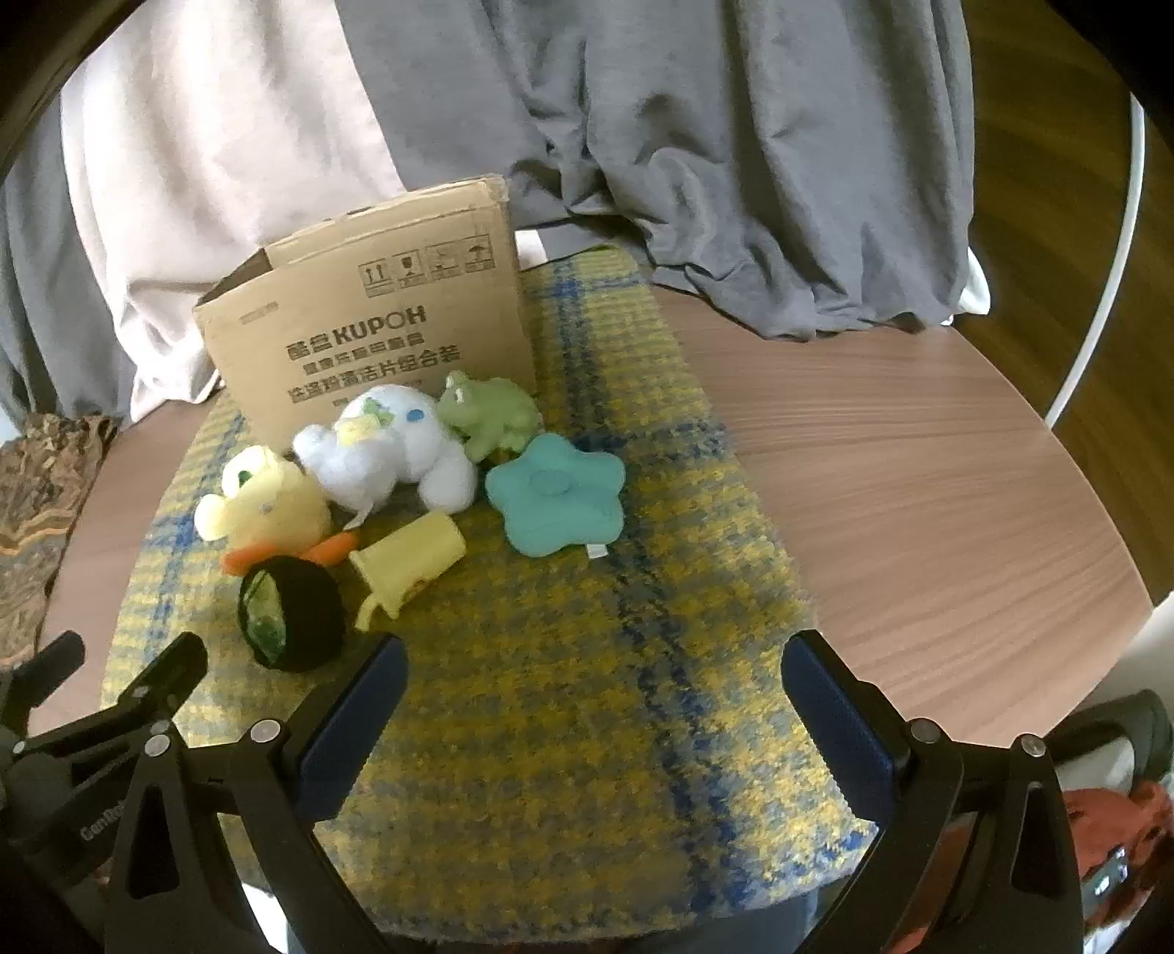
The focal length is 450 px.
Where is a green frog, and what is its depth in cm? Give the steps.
Position in the image: (487, 417)
Endpoints: (460, 371), (518, 453)
Apparent size = √((518 − 460)² + (453 − 371)²) = 100 px
True size ≈ 6.2 cm
Distance from the camera = focal length × true size ÷ apparent size = 450 × 6.2 ÷ 100 = 27.9 cm
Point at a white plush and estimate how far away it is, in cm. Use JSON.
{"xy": [388, 454], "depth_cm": 23.7}
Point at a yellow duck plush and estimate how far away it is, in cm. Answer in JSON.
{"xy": [264, 505], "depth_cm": 19.9}
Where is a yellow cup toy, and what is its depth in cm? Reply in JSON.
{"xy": [411, 561], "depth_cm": 21.4}
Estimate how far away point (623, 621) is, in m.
0.217
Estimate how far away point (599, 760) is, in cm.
17.5
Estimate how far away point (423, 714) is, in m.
0.190
